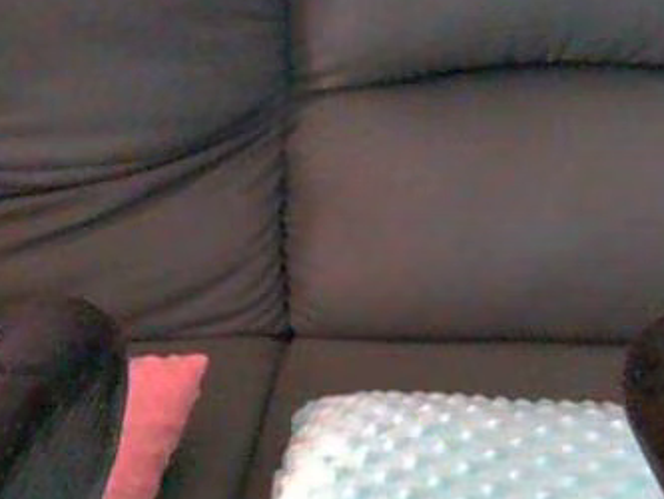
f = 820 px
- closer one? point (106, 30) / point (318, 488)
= point (318, 488)
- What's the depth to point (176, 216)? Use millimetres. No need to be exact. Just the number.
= 757
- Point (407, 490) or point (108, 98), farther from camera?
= point (108, 98)
